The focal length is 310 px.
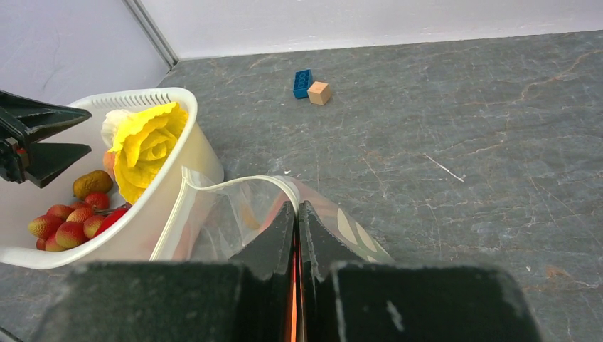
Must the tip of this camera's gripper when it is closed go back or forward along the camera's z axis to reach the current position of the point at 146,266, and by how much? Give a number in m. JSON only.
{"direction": "back", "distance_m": 0.116}

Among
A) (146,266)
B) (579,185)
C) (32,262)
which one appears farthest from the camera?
(579,185)

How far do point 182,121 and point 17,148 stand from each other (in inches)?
7.13

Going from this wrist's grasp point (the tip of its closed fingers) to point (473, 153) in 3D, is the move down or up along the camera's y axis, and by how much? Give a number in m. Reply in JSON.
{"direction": "up", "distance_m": 0.042}

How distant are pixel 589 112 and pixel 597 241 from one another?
7.76 inches

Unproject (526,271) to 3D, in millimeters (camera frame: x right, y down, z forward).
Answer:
(236, 103, 316)

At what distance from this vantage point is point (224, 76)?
75.3cm

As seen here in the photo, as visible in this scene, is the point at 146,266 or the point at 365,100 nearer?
the point at 146,266

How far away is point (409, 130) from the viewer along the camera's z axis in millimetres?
478

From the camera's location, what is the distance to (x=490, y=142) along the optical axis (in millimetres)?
424

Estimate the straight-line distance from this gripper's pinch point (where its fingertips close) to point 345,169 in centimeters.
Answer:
32.6

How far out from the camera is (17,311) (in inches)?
18.95

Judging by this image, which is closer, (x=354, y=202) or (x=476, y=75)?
(x=354, y=202)

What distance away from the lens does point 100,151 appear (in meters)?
0.59

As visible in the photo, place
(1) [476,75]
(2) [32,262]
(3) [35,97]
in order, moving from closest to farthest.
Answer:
(2) [32,262]
(1) [476,75]
(3) [35,97]

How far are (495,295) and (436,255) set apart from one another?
0.36 m

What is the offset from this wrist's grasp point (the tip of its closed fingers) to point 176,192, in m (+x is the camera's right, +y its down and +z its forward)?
(-0.156, 0.009, 0.242)

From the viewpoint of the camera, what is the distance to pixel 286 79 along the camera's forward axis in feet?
2.19

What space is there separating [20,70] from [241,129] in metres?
0.48

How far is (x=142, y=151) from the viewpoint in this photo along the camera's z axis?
0.39 metres

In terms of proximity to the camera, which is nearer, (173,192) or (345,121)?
(173,192)

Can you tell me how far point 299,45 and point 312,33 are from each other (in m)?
0.04

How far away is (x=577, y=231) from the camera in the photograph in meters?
0.33

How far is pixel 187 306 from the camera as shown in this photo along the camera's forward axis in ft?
0.10

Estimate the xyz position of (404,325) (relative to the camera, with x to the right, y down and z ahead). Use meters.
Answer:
(0.010, 0.015, 0.030)

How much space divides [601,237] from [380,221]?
223 mm

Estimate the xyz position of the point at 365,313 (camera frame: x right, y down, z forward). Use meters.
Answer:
(0.006, 0.014, 0.030)
